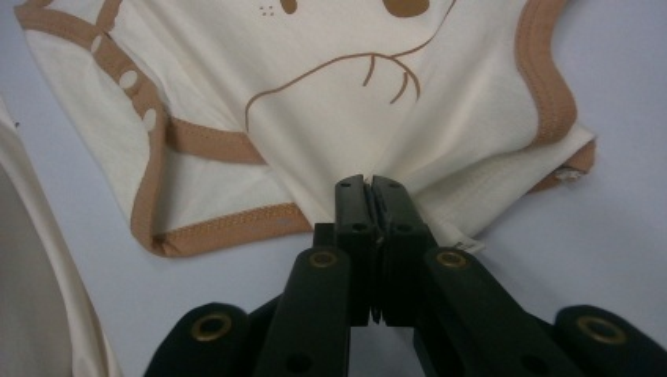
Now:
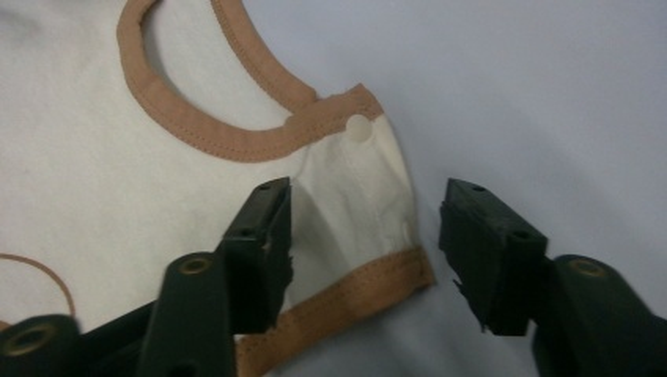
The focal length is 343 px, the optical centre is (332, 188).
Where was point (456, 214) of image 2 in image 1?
on the gripper
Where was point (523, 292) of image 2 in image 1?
on the gripper
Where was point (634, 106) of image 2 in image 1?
out of view
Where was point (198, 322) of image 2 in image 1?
on the gripper
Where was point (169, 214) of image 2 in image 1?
out of view
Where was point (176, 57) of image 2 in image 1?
out of view
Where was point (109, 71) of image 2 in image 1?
out of view
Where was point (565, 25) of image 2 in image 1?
out of view
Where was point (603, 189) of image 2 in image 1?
out of view
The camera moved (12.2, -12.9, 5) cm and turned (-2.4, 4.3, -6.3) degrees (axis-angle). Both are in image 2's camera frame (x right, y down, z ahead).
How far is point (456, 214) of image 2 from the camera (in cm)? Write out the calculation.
Same point in image 1: it moves with the camera, so can't triangulate
Estimated depth ≈ 8.2 cm
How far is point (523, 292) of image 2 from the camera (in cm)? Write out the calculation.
Same point in image 1: it moves with the camera, so can't triangulate
Estimated depth ≈ 6.7 cm
